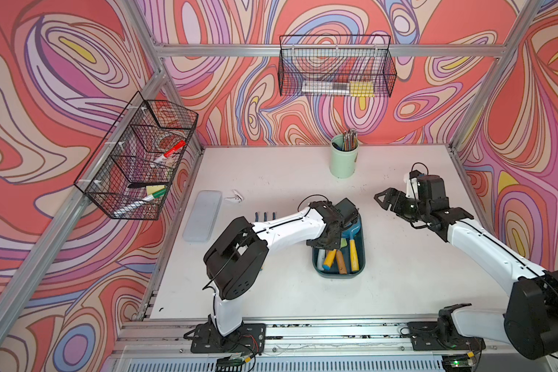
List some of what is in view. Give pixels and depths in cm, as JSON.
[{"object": "clear box in basket", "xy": [336, 87], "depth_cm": 83.5}, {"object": "black wire back basket", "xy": [334, 65], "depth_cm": 99.0}, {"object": "yellow item in basket", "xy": [364, 88], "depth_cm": 93.6}, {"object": "mint green pen cup", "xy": [344, 147], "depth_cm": 106.3}, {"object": "aluminium frame post", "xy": [485, 96], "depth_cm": 104.6}, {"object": "aluminium front rail", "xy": [339, 350], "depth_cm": 73.6}]
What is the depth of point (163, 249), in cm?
97.0
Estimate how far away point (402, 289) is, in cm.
84.2
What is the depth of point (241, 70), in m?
0.994
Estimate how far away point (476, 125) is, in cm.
111.8
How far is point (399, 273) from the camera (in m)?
0.864
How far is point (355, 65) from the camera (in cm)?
98.3
